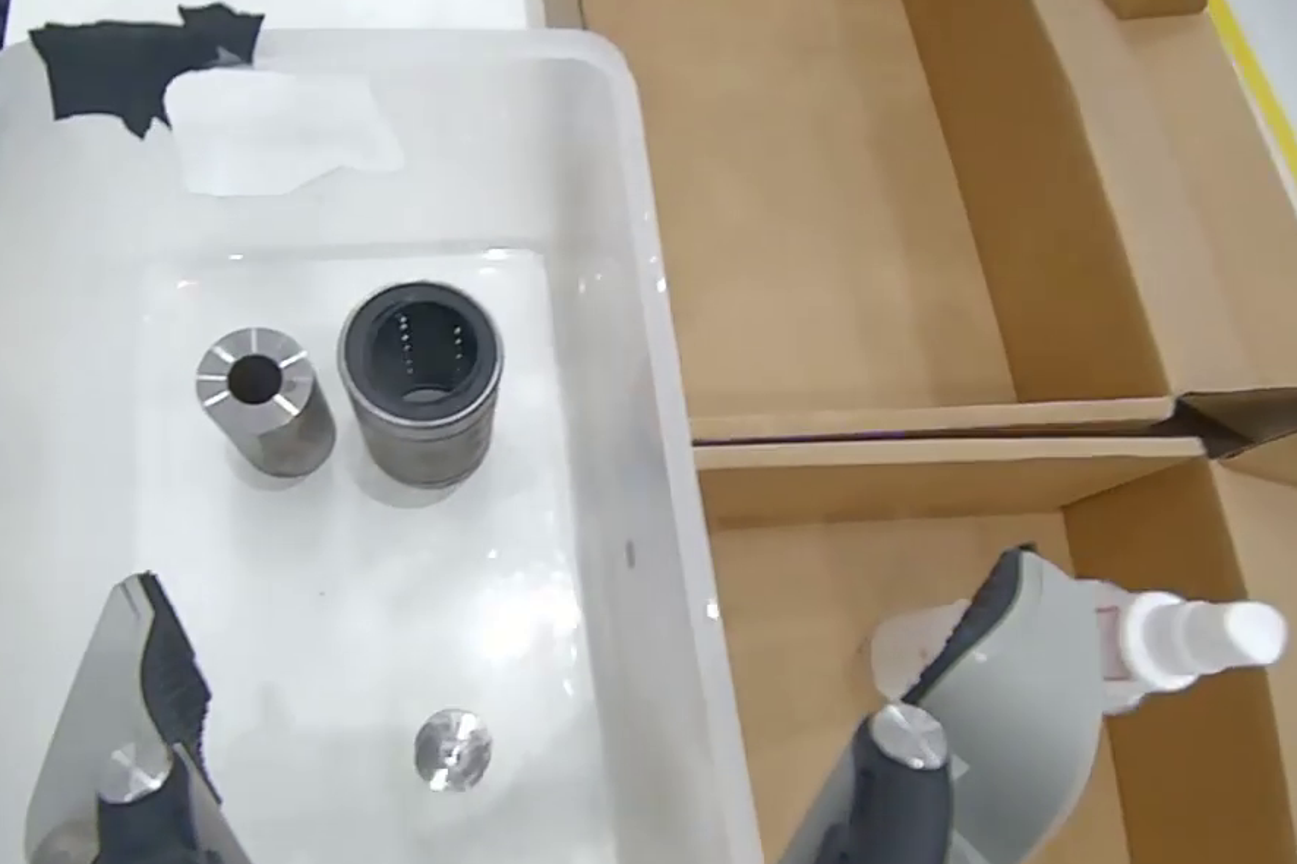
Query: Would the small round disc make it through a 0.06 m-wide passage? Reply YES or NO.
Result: YES
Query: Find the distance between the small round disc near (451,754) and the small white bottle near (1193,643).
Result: 0.224 m
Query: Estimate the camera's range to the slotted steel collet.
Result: 0.244 m
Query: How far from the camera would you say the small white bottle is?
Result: 0.162 m
